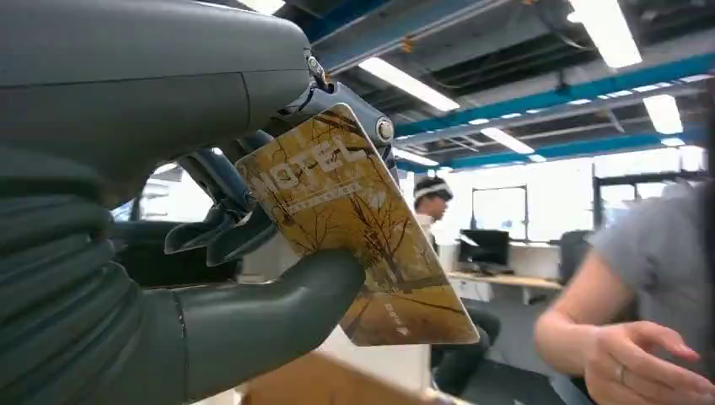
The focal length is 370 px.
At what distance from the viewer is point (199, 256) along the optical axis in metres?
0.674

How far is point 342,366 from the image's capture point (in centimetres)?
19.7

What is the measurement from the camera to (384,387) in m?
0.176

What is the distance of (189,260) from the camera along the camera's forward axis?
66.3 centimetres
